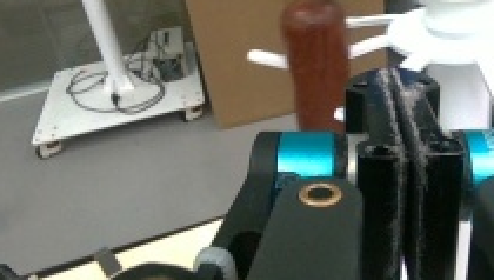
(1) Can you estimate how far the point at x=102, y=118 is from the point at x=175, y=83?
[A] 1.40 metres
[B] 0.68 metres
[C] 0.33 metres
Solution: C
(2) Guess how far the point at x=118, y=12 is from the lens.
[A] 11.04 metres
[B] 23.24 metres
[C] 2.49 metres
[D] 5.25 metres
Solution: C
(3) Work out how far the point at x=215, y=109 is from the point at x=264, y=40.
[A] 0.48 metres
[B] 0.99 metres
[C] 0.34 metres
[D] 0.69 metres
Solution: C
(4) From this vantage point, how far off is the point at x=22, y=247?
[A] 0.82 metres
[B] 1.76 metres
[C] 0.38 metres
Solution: B
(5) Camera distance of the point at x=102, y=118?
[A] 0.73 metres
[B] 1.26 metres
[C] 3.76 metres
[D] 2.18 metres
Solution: D
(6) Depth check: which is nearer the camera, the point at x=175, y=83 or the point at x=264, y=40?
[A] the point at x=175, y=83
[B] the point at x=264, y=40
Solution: B
